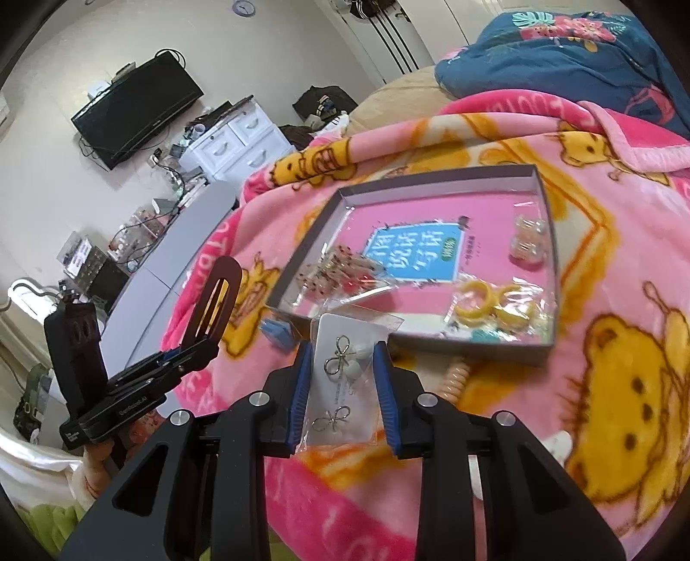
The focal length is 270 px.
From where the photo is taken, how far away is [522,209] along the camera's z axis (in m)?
0.249

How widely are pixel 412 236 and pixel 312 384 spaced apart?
0.786ft

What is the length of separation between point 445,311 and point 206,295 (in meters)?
0.214

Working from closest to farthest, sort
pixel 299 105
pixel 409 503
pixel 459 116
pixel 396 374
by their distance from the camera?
pixel 396 374 < pixel 409 503 < pixel 459 116 < pixel 299 105

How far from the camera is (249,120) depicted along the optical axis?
4.271 feet

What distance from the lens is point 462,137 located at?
0.364 meters

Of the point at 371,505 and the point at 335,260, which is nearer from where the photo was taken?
the point at 371,505

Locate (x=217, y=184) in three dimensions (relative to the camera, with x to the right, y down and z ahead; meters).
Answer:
(-0.647, -0.512, 1.193)

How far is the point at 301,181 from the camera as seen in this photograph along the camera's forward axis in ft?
1.768

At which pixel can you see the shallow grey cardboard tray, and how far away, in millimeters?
(436, 179), 322 millimeters

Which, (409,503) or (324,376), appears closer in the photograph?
(324,376)

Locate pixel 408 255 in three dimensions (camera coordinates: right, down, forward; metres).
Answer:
(0.075, -0.033, 0.295)

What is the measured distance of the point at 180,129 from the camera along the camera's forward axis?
1.230 meters

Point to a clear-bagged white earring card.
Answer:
(345, 375)

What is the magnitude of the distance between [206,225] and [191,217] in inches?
3.54

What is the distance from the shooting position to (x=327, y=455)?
196 mm

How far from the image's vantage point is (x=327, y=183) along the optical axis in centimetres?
52.9

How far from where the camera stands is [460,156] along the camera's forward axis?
14.42 inches

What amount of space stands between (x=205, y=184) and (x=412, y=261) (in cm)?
141.3
